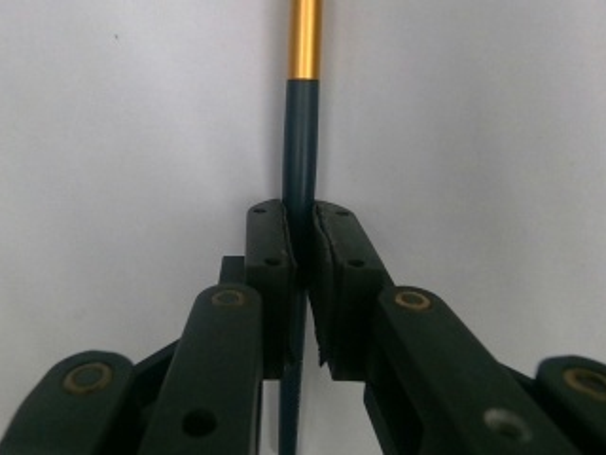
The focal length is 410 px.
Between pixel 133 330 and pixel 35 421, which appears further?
pixel 133 330

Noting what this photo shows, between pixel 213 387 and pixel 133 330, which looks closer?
pixel 213 387

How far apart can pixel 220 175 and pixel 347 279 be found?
0.158 ft

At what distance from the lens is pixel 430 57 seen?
0.339 ft

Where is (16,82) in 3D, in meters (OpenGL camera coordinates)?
(-0.070, 0.036, -0.094)

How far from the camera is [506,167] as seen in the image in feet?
0.366

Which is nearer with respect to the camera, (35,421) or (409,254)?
(35,421)

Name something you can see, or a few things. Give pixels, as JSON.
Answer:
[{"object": "glossy gold metal band", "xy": [303, 46]}]

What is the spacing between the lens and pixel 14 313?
0.107 metres

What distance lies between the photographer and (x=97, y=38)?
0.309 feet

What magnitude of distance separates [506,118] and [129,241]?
102mm

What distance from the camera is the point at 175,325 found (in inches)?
4.46

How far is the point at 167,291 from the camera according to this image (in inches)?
4.36

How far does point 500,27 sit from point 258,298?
0.089 m

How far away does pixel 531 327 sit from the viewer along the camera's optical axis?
12.3cm

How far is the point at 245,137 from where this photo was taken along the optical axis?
0.339 ft

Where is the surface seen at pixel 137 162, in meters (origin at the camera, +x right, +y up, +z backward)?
(-0.042, 0.017, -0.102)

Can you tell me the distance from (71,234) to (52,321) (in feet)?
0.087
